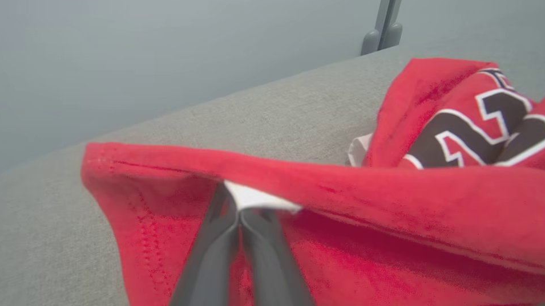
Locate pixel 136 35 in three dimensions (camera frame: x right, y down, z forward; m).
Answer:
(-0.228, -0.197, 0.444)

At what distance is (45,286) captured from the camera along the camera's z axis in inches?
6.22

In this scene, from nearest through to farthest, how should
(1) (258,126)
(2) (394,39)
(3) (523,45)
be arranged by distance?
(1) (258,126) → (3) (523,45) → (2) (394,39)

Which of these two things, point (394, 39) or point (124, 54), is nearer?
point (124, 54)

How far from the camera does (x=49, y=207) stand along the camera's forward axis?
20.2 centimetres

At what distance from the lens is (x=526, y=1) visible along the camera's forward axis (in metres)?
0.819

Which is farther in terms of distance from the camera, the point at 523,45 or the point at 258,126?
the point at 523,45

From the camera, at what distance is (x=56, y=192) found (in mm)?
212

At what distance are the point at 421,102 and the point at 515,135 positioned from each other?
48mm

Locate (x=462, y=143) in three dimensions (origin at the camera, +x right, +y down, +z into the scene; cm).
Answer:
(9.4, -0.5, 14.9)

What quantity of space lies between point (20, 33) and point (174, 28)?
0.230 meters

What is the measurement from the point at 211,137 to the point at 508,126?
202mm

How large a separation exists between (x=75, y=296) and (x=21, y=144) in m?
0.478

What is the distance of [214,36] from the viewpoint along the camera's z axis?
50.7 cm

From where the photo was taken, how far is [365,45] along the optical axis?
0.686 m

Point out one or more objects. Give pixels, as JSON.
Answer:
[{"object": "small white label", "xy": [258, 201]}]

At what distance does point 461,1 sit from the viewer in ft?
2.358

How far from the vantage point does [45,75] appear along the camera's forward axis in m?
0.418
